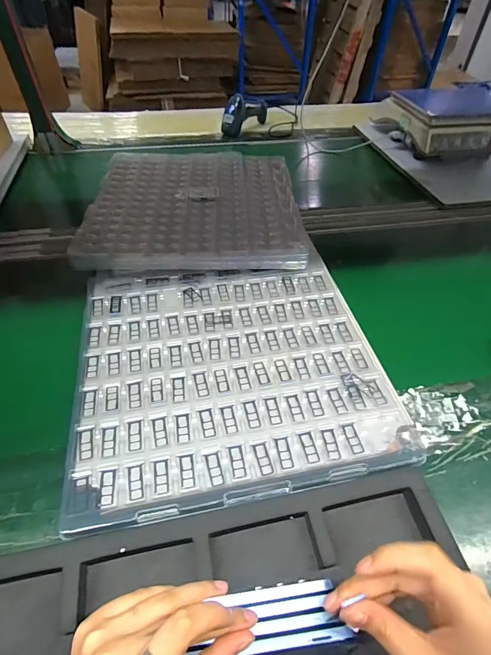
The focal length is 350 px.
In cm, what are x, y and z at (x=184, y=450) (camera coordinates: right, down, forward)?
(-6.9, 14.0, 38.7)

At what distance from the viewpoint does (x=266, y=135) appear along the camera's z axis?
121.3cm

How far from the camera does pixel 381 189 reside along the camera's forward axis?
1135 mm

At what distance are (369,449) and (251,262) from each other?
35.1 cm

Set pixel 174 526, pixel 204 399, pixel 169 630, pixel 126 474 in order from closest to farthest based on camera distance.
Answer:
pixel 169 630, pixel 174 526, pixel 126 474, pixel 204 399

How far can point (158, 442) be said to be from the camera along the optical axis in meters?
0.39

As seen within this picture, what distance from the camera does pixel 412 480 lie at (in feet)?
1.17

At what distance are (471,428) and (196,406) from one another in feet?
1.18

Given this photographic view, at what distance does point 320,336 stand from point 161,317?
241 millimetres

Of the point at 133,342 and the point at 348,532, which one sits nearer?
the point at 348,532

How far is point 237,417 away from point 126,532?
0.544 ft

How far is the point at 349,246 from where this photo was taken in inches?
100.56

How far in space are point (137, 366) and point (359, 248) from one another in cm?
236.8

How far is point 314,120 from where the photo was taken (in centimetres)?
123.9

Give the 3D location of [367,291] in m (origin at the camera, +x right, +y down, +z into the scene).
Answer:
(0.923, -0.262, 2.650)

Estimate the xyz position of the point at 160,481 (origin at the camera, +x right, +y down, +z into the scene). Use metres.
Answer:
(-0.091, 0.167, 0.364)

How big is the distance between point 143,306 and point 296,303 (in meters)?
0.24

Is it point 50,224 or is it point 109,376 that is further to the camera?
point 50,224

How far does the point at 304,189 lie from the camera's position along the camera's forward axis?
1232 millimetres

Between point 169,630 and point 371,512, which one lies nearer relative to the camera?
point 169,630

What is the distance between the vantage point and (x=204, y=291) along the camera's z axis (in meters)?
0.57

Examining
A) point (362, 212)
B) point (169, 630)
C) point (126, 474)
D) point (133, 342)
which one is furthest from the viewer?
point (362, 212)

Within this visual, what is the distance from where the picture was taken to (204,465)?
374 millimetres
